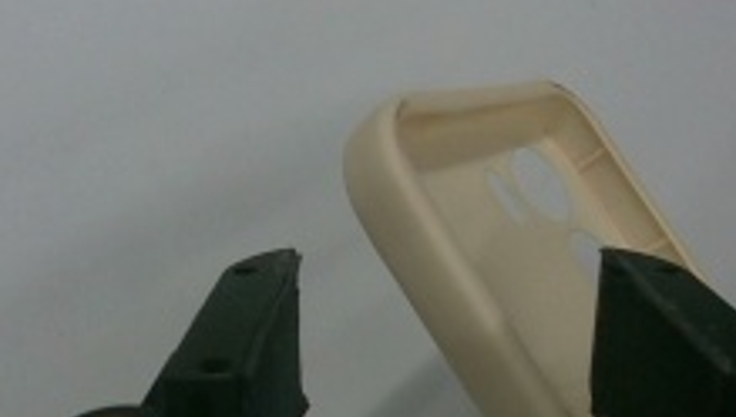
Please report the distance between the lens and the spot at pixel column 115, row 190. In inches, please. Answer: About 9.0 in
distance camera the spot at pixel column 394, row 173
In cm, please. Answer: About 10.1 cm
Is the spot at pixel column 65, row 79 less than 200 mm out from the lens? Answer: No
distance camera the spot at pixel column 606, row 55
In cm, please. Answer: About 29.7 cm
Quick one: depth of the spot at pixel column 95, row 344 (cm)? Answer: About 20.2 cm
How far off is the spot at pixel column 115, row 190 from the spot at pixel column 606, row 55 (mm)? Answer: About 196 mm
